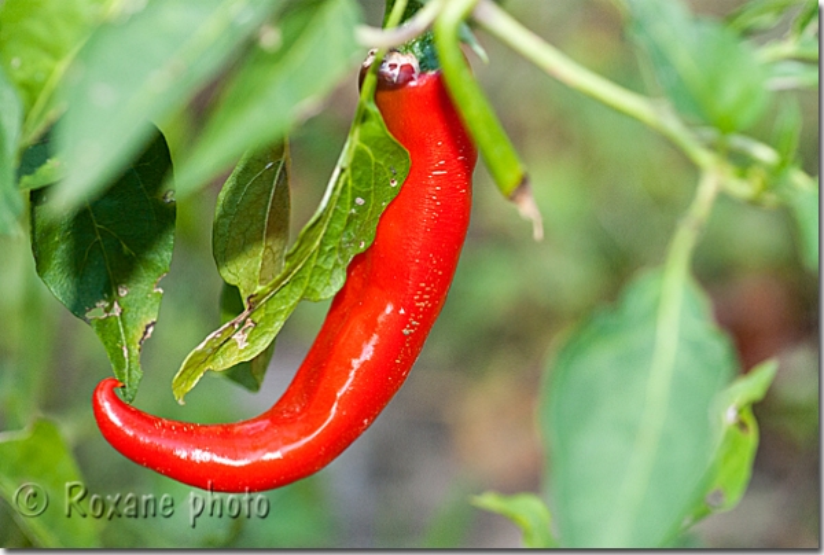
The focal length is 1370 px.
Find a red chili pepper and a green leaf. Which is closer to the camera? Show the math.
Red chili pepper: at (349, 326), depth ≈ 29.9 cm
Green leaf: at (312, 249), depth ≈ 26.6 cm
Compare the depths: 26.6 < 29.9
Closer: green leaf
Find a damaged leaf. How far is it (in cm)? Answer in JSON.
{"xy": [111, 258], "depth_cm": 27.6}
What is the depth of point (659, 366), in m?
0.32
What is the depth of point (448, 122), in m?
0.28
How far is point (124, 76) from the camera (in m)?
0.21
